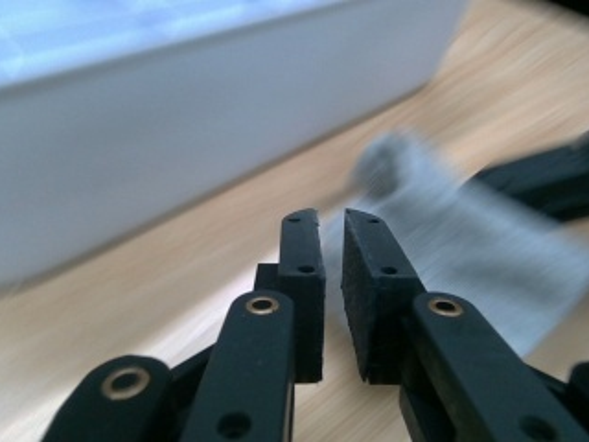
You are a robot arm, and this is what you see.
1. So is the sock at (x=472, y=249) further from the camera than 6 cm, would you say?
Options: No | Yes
Yes
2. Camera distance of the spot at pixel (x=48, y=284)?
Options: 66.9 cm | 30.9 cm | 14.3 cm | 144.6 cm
14.3 cm
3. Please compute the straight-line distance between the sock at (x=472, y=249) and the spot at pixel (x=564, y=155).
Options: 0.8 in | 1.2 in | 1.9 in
1.9 in
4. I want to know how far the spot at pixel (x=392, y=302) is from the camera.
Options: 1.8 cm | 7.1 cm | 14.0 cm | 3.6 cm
7.1 cm
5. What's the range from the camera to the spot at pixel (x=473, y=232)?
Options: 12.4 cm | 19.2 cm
12.4 cm
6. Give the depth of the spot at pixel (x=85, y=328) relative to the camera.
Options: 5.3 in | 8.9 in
5.3 in
